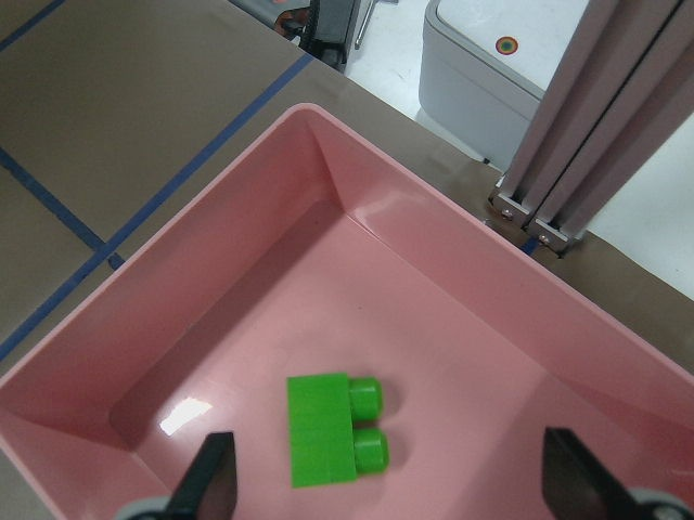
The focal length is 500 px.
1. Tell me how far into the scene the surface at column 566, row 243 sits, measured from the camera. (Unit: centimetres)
Estimated at 33.9 cm.
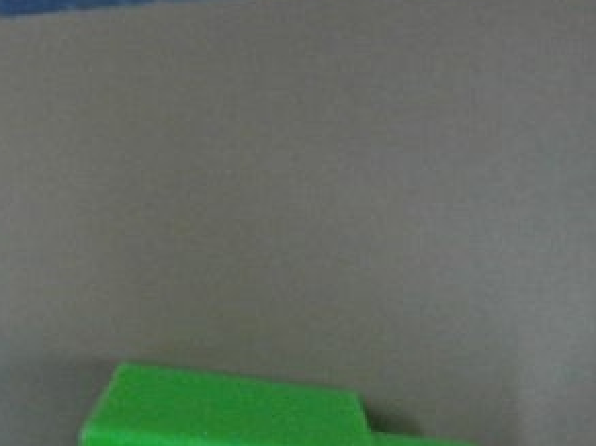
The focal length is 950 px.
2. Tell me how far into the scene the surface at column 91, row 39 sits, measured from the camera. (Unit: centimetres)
Estimated at 14.0 cm.
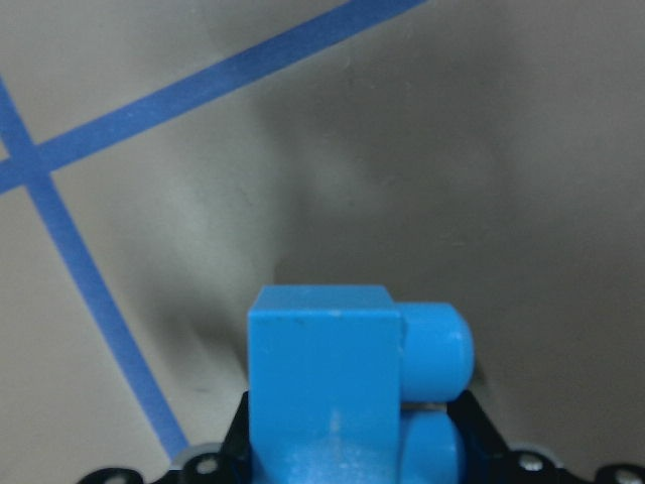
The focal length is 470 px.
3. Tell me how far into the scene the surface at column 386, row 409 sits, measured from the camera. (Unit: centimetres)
Estimated at 11.9 cm.
